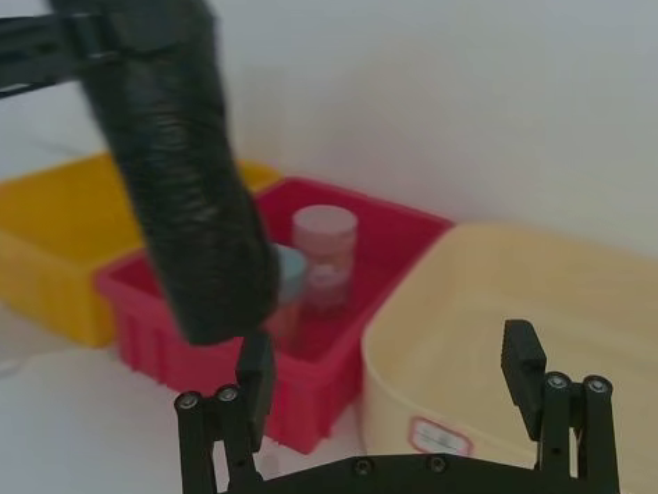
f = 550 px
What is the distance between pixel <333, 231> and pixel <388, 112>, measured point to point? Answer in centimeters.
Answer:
14.7 cm
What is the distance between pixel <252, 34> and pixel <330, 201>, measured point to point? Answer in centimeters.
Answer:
18.3 cm
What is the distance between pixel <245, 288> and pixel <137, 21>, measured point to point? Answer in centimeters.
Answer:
10.8 cm
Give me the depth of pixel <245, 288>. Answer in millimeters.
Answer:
232 mm
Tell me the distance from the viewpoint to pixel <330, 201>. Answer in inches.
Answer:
20.2 in
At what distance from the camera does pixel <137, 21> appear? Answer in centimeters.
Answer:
18.3 cm
